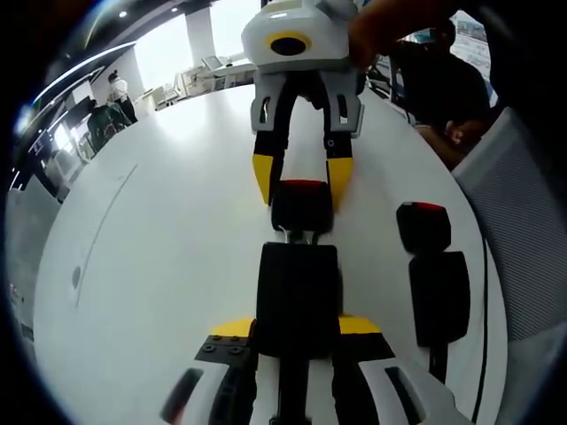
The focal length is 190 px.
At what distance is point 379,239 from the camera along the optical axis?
155 millimetres

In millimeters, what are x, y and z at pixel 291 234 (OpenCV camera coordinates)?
(0, 6, 150)

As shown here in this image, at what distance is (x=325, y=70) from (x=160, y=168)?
270mm

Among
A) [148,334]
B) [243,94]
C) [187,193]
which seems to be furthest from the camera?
[243,94]

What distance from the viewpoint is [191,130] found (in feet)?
0.99

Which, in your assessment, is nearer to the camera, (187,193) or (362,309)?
(362,309)

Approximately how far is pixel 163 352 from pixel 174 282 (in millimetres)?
67

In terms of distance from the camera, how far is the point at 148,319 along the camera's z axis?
0.12 m

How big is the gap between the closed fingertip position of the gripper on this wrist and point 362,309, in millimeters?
50

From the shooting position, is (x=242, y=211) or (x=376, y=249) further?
(x=242, y=211)

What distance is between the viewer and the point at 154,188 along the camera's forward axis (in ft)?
0.69

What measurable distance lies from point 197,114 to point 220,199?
338mm

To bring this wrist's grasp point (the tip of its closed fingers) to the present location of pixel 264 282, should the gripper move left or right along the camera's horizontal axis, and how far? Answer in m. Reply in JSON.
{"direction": "left", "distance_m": 0.020}

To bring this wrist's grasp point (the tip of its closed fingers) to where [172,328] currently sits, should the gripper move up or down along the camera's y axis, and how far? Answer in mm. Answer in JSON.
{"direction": "down", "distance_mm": 25}

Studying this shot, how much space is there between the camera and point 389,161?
0.22 metres

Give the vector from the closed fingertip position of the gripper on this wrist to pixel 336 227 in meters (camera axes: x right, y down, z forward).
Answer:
(0.036, -0.057, 0.048)

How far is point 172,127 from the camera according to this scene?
333 mm

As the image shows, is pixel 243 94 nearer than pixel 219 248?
No

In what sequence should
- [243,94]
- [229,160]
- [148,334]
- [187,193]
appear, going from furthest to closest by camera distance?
[243,94] > [229,160] > [187,193] > [148,334]

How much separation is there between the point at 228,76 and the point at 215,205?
212.5cm

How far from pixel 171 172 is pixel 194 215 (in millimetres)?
113

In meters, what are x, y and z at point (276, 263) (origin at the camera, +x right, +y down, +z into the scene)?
(-0.009, 0.022, 0.110)

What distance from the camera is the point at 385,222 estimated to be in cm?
16.5

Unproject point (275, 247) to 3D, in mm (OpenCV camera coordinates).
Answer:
(-11, 13, 115)

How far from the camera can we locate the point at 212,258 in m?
0.15

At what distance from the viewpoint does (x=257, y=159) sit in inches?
6.20

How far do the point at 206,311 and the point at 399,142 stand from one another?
0.34m
